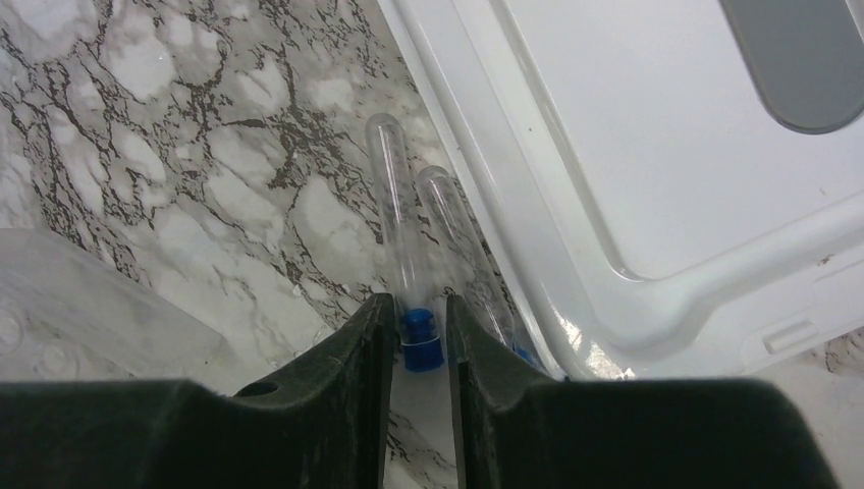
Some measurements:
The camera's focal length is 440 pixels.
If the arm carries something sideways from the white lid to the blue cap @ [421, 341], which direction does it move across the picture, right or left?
left

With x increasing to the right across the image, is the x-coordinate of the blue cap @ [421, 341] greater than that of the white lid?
no

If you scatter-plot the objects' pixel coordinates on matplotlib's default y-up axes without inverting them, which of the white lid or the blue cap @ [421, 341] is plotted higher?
the blue cap

